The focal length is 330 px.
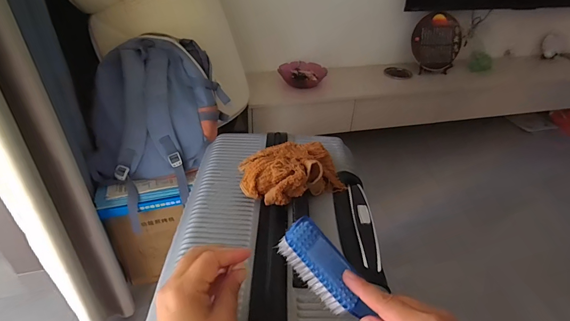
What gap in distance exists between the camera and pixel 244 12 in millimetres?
1613

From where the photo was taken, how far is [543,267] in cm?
138.4

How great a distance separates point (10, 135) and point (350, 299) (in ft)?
2.021

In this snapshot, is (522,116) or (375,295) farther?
(522,116)

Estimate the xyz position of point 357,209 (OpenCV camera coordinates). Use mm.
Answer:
(102, 69, 471)

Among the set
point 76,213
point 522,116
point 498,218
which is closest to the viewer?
point 76,213

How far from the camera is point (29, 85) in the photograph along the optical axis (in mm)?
599

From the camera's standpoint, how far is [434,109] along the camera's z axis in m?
1.746

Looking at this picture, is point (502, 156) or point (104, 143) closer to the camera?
point (104, 143)

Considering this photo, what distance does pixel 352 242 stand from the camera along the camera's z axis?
1.415 ft

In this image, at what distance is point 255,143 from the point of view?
1.954 ft

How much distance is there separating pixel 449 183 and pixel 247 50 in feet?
3.994

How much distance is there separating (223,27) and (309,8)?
2.103 ft

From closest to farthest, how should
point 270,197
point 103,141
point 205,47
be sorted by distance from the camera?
point 270,197 → point 103,141 → point 205,47

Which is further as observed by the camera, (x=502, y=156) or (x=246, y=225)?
(x=502, y=156)

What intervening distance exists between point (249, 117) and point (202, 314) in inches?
47.86

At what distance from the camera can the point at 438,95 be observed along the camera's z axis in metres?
1.728

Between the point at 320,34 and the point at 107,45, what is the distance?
1.107 meters

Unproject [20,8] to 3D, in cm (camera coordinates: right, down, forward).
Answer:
(-50.5, -29.1, 64.0)

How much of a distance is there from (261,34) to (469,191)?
1.292 meters

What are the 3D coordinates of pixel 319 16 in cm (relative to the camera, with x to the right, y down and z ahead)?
(18.0, -75.4, 175.8)

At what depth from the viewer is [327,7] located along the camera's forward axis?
173.1 cm

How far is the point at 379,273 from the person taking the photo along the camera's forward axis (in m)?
0.414
